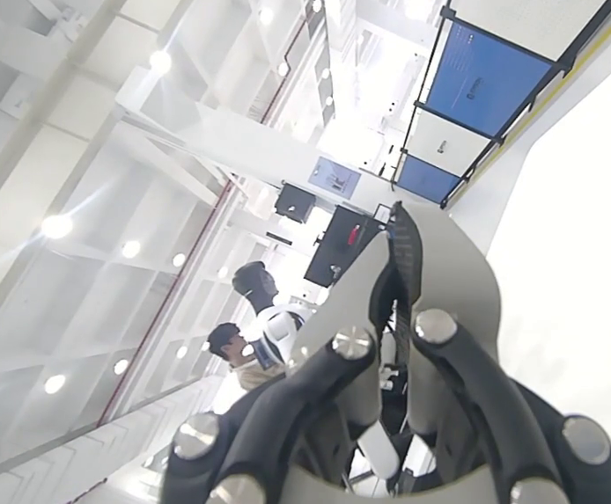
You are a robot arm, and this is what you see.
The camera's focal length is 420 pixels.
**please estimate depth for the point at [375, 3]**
The camera is 6164 millimetres from the point at [375, 3].

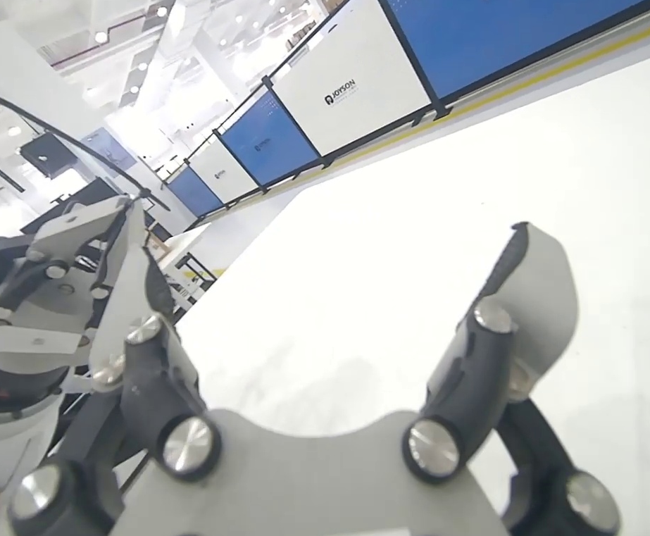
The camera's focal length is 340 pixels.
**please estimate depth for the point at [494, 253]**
The camera is 282 millimetres from the point at [494, 253].

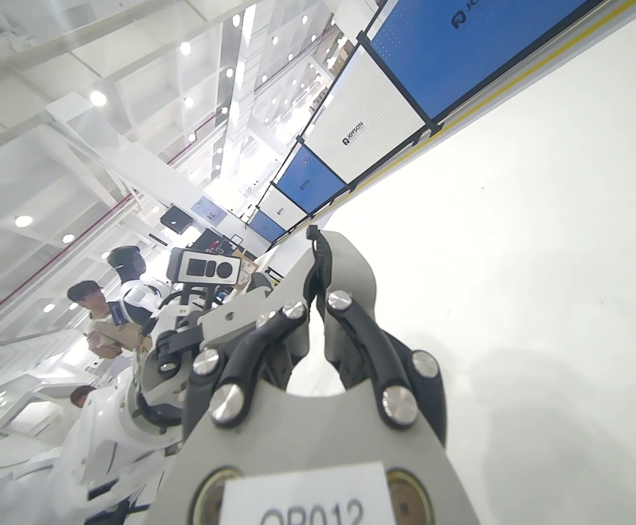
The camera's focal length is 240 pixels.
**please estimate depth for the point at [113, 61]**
The camera is 4172 millimetres from the point at [113, 61].

